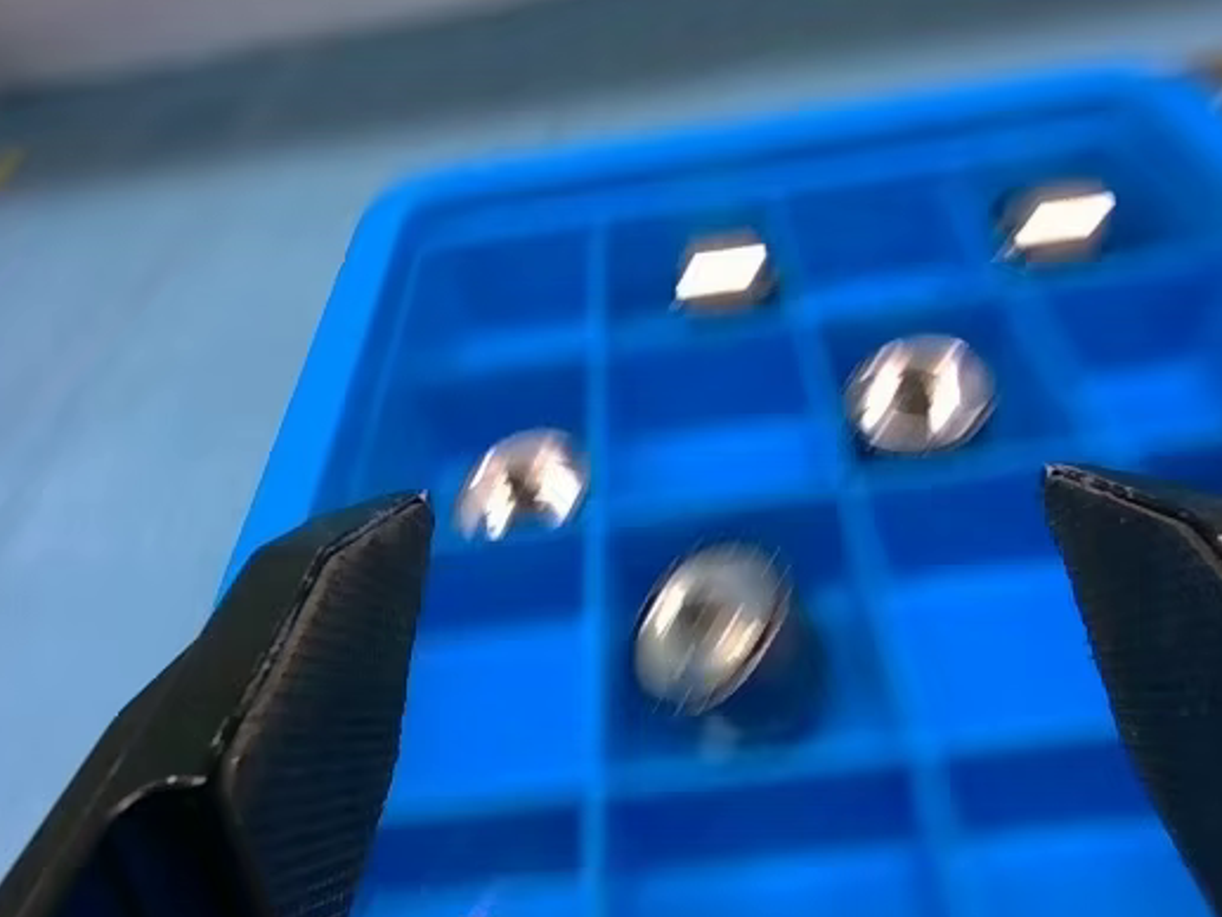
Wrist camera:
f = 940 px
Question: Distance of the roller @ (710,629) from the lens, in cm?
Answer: 18.5 centimeters

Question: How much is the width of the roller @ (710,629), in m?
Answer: 0.038 meters

